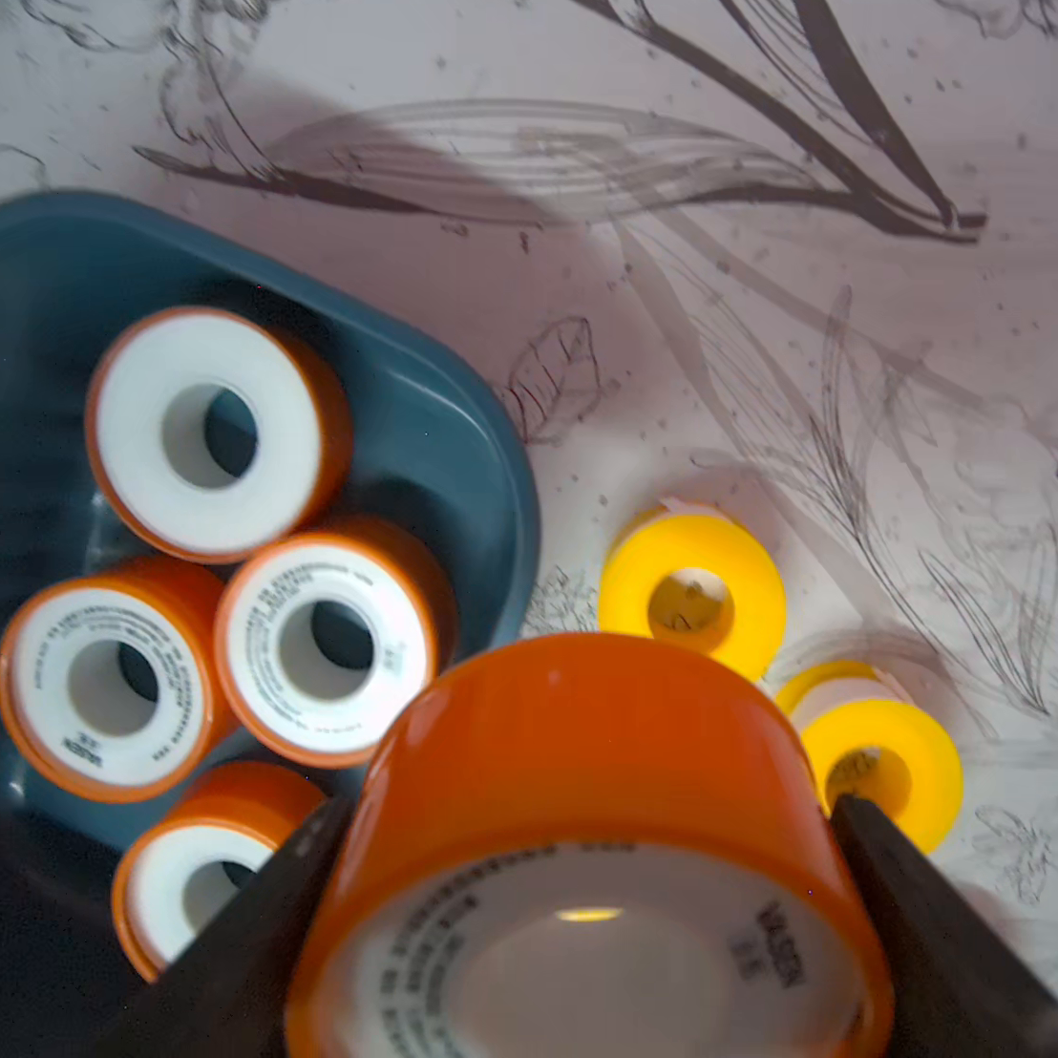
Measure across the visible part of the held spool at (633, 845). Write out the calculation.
Real span ≈ 5.0 cm
Endpoints: (342, 845), (837, 845)
Span in the image = 837 - 342 = 495 px
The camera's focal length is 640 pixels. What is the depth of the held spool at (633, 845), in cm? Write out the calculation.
Distance = focal length * real span / span in the image = 640 * 5.0 / 495 = 6.5 cm
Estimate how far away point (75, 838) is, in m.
0.23
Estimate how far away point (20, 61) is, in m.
0.21
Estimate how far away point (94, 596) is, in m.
0.19
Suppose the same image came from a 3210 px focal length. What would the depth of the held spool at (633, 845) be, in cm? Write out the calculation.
Distance = focal length * real span / span in the image = 3210 * 5.0 / 495 = 32.4 cm
